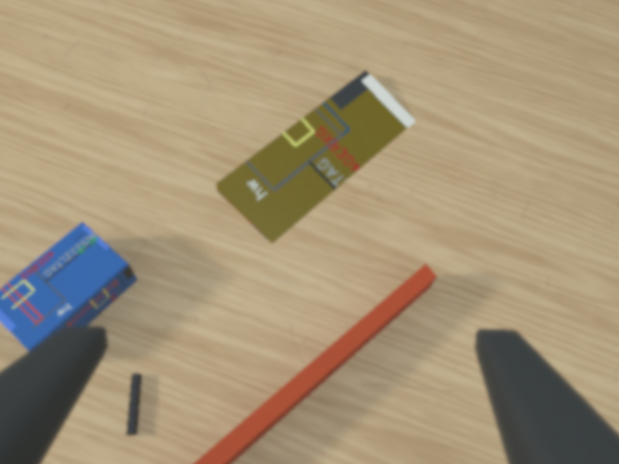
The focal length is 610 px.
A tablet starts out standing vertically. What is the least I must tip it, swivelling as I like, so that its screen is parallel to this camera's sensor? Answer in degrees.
65°
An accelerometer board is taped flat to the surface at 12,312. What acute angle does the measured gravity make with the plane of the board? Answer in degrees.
90°
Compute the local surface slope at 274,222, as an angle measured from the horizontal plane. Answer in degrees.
10°
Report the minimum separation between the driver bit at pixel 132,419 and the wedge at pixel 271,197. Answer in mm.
110 millimetres
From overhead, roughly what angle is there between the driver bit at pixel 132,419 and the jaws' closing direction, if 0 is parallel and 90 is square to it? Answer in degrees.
85°
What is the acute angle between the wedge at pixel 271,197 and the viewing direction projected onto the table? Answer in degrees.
41°
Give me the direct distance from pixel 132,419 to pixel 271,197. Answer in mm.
159 millimetres
